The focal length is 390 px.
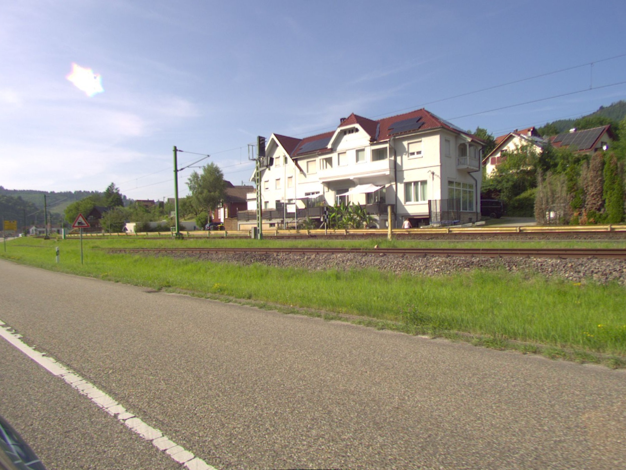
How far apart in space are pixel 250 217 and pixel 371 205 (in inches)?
630

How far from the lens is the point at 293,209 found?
4006 centimetres

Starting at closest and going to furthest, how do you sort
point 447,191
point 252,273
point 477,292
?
point 477,292 < point 252,273 < point 447,191

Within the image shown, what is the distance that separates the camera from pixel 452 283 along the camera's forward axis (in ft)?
30.4

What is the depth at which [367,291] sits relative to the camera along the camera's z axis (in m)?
8.75

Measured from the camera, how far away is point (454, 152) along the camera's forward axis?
36555mm

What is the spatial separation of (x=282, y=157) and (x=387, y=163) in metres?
16.0

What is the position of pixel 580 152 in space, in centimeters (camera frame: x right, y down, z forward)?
(3264, -976, 4786)

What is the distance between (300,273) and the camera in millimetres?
12574

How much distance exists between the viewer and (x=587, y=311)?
6.25m

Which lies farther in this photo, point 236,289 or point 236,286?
point 236,286

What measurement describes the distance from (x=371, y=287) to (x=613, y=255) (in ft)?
18.3

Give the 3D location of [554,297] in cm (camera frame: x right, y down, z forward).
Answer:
(459, 116, 747)

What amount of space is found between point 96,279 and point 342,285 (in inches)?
436

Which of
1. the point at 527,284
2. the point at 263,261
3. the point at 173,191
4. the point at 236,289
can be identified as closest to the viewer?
the point at 527,284

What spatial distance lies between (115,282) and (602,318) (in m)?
13.9

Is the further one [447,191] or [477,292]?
[447,191]

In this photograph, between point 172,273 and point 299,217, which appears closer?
point 172,273

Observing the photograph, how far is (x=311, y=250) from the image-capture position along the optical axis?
659 inches

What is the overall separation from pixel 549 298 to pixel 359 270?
5112mm

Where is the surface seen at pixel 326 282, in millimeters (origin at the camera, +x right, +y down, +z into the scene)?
(380, 1293, 10930)

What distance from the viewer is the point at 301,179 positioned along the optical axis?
45.8 metres

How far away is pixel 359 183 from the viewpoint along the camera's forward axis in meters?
40.1
